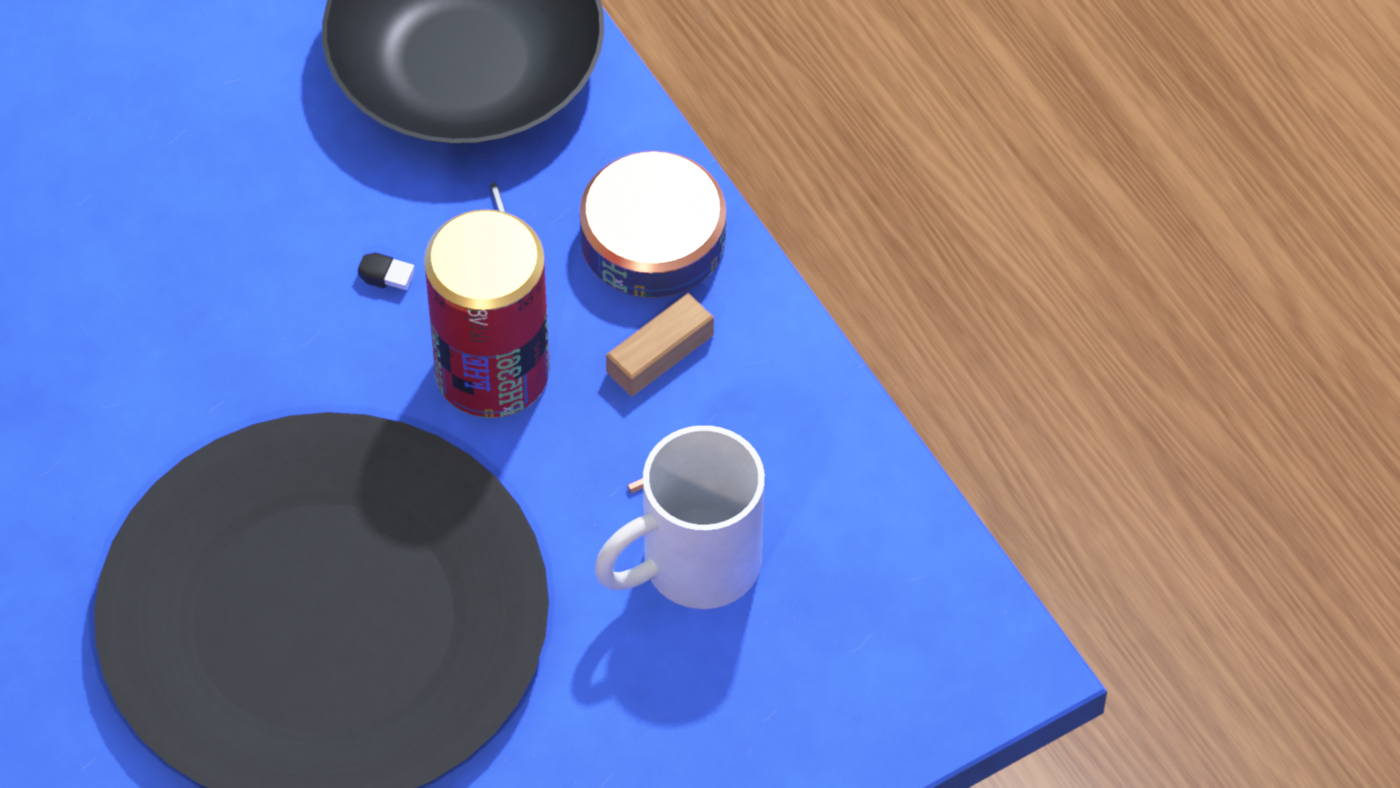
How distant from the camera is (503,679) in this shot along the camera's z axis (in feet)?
7.78

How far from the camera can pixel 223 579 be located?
7.926 feet

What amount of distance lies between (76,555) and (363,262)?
0.24 m

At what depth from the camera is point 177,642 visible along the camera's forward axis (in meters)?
2.39

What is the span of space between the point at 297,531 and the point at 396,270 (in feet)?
0.58

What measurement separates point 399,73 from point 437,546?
32.8 cm

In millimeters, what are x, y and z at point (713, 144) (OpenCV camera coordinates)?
(11, -196, 3415)

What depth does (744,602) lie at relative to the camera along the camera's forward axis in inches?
95.02

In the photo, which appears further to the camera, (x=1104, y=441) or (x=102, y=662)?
(x=1104, y=441)

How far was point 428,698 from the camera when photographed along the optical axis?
2.37 meters

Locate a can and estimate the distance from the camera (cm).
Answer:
(653,224), 250.4 cm

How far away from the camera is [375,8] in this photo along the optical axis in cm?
261.2

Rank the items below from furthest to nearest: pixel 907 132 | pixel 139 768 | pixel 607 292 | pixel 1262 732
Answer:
pixel 907 132 > pixel 1262 732 > pixel 607 292 > pixel 139 768

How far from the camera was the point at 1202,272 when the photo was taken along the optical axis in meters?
3.35

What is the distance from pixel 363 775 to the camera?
2.34 meters

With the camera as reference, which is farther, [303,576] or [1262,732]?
[1262,732]

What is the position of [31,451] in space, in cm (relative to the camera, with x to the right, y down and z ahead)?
(-37.9, 3.3, 246.4)

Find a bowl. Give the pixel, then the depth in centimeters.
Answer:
[462,62], 260.3 centimeters

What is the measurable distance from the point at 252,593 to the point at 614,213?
309 mm
